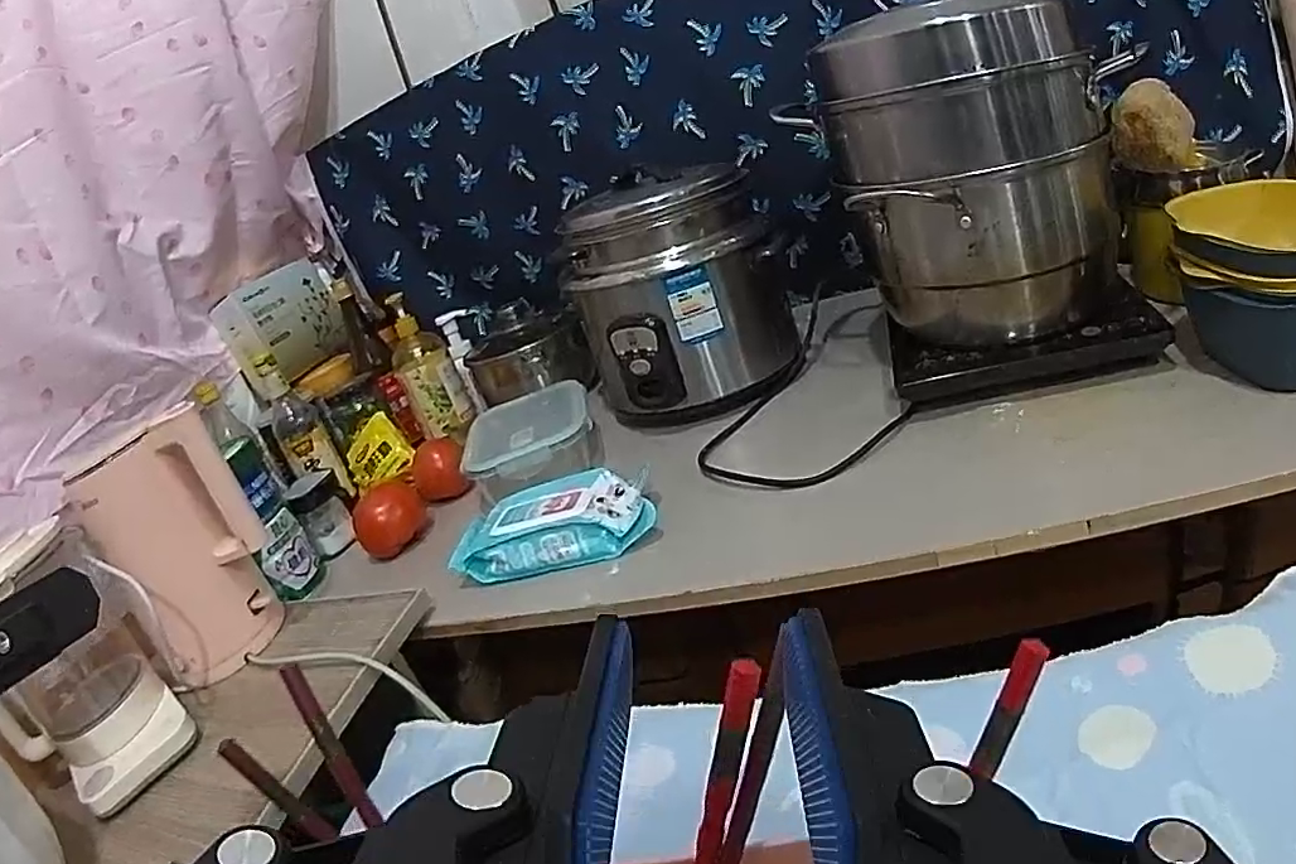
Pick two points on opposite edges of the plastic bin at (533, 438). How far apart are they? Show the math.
Real span ≈ 15.0 cm
Edges: (463, 466), (592, 419)
Apparent span = √((592 − 463)² + (466 − 419)²) = 137 px
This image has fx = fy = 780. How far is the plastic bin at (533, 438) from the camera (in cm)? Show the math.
Distance from the camera = focal length × real span / apparent span = 780 × 15.0 / 137 = 85.4 cm
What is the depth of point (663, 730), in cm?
49.3
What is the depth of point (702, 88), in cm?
97.3
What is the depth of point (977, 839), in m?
0.067
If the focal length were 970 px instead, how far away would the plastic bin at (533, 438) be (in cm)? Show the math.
Distance from the camera = focal length × real span / apparent span = 970 × 15.0 / 137 = 106.2 cm
